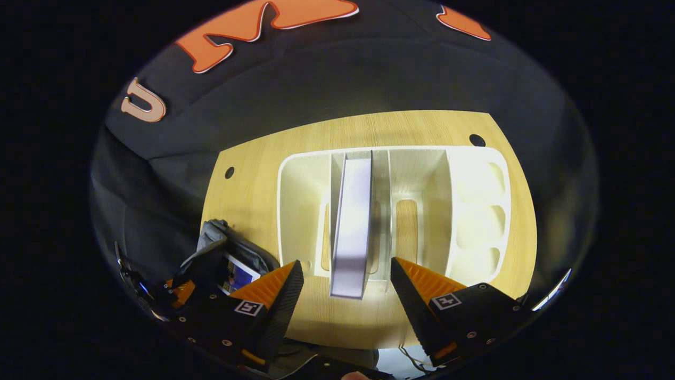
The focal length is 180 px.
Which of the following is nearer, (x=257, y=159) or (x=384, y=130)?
(x=384, y=130)

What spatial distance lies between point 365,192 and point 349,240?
5.2 centimetres

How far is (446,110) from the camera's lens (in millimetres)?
411

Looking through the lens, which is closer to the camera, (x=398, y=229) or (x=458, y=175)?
(x=458, y=175)

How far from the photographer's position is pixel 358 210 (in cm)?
15.0

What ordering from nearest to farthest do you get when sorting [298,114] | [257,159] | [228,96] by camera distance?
[228,96]
[298,114]
[257,159]

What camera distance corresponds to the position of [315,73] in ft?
0.991

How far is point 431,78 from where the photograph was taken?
283 mm

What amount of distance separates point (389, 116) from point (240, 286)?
0.728 m

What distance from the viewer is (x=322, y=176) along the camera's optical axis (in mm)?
315

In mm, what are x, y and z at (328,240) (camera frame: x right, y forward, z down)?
(-21, 371, 128)

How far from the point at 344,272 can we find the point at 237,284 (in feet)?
1.457

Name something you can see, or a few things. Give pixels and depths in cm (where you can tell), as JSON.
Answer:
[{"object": "bookshelf", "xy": [476, 211]}, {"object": "schoolbag", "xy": [231, 248], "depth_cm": 41.0}]

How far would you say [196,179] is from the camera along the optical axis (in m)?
0.640

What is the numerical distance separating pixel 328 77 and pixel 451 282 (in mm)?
450

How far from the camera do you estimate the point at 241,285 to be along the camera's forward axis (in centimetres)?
35.8

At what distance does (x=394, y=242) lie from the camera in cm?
32.4

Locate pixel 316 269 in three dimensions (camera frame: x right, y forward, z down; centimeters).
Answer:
(-4.9, 34.9, 20.5)
